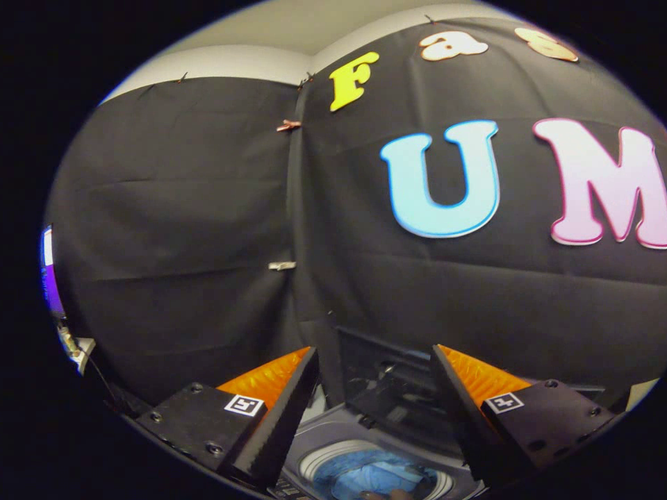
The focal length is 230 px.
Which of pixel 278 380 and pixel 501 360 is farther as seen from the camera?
pixel 501 360

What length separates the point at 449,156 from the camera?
17.90 inches

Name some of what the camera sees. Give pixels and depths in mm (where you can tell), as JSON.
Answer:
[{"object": "black cloth wall", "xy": [203, 243], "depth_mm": 731}, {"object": "dark lid", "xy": [386, 396]}, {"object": "washing machine", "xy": [341, 433]}]

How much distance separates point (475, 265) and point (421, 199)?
232 mm

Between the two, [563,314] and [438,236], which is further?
[438,236]

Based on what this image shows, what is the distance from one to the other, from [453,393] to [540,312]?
0.447m

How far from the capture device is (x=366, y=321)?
72.7 cm

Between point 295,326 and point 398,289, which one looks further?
point 295,326

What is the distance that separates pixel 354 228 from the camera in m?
0.730

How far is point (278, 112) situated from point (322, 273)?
36.64 inches

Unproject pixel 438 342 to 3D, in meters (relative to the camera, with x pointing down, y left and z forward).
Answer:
(0.291, -0.274, 0.522)

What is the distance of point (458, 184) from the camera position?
1.479 feet

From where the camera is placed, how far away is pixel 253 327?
2.680 ft

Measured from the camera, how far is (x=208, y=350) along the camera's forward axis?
2.301 ft

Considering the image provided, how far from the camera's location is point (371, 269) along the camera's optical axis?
2.260 ft

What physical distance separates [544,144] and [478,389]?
0.531 m

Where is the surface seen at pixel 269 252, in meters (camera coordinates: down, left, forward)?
(0.009, 0.257, 0.883)

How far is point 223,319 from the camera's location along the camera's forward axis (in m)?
0.754
